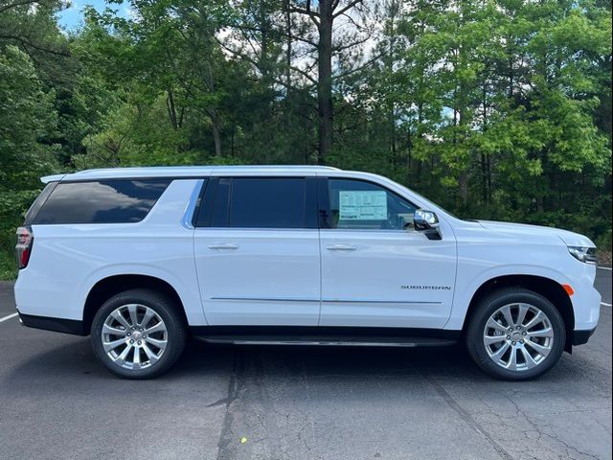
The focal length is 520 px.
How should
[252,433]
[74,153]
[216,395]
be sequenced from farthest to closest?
[74,153] → [216,395] → [252,433]

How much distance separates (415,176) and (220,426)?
12398mm

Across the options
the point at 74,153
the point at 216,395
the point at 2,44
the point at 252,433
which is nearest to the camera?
the point at 252,433

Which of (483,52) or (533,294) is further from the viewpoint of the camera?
(483,52)

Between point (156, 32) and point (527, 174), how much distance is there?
11.0m

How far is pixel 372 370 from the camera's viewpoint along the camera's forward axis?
16.6ft

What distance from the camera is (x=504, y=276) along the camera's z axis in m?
4.71

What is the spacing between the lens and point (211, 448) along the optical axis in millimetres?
3484

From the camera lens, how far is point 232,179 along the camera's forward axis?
195 inches

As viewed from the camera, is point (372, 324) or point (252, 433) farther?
point (372, 324)

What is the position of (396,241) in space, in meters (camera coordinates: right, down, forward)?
(0.80, 0.10, 4.64)

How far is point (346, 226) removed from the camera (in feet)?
15.6

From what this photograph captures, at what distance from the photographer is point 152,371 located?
15.6ft

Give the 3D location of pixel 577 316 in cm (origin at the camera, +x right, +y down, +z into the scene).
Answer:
(239, 77, 461)

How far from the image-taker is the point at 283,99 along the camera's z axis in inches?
553

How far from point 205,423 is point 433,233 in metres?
2.46

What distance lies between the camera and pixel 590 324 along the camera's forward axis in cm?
462

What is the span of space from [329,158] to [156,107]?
5514mm

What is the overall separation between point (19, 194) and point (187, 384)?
10284 millimetres

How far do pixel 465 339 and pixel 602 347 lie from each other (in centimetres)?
222

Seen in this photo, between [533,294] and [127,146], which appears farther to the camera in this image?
[127,146]

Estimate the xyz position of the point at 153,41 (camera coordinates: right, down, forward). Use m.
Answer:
(-3.69, -4.54, 12.61)

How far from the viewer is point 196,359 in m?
5.43
